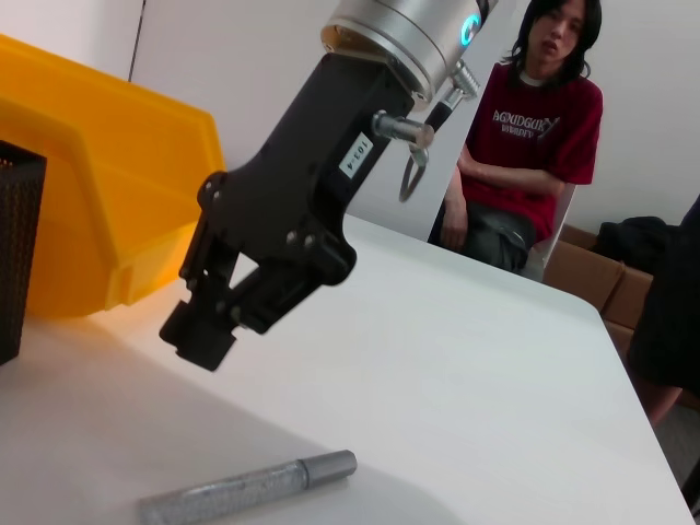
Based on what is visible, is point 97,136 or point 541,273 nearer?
point 97,136

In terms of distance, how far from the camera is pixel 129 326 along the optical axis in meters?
0.406

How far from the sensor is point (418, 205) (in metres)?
0.798

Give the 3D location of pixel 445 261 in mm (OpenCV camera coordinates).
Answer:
(112, -4, 722)

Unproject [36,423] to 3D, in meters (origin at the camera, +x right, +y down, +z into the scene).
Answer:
(-0.139, 0.072, 0.306)

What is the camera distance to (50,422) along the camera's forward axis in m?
0.310

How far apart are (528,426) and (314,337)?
0.512 ft

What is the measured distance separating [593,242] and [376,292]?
2.559m

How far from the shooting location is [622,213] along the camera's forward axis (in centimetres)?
290.6

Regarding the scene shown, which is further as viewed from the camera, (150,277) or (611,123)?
(611,123)

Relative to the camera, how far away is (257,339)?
0.441 m

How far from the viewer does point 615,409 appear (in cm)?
51.5

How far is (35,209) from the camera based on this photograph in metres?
0.314

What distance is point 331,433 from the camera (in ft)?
1.211

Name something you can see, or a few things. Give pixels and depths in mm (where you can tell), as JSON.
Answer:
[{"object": "pen holder", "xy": [16, 251]}, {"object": "slim silver stick", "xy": [251, 486], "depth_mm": 308}, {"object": "trash can", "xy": [109, 187]}, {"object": "red shirt", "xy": [526, 142], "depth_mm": 2143}]

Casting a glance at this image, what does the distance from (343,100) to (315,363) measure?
217mm

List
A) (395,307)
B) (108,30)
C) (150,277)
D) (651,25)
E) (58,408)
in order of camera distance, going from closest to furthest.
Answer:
(58,408)
(150,277)
(395,307)
(108,30)
(651,25)

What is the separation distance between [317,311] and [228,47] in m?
0.410
